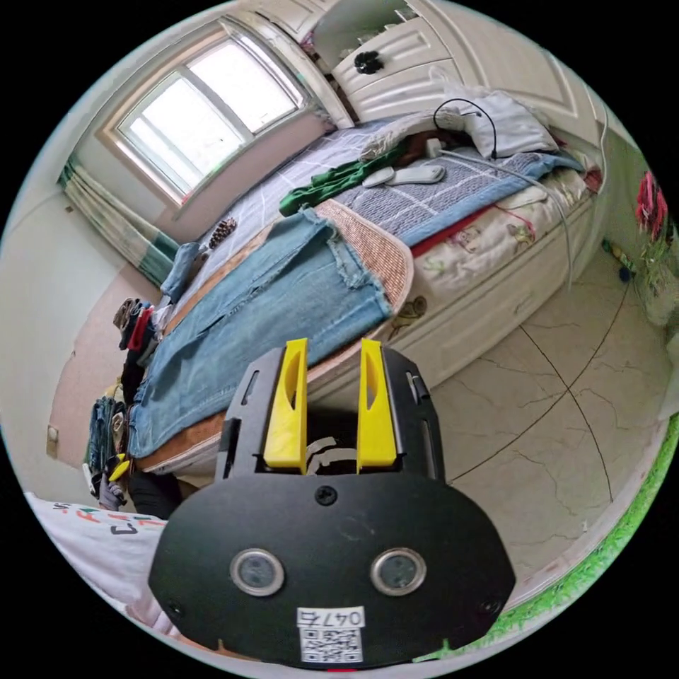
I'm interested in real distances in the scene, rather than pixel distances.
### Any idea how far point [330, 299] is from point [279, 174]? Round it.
Approximately 2.03 metres.

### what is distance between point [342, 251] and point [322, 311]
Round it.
About 0.15 metres.

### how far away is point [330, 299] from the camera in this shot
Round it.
Maybe 0.35 metres.

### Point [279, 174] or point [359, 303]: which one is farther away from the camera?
Point [279, 174] is deeper.

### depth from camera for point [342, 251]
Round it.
That's 0.39 metres.

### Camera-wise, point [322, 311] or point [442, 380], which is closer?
Point [322, 311], it seems.

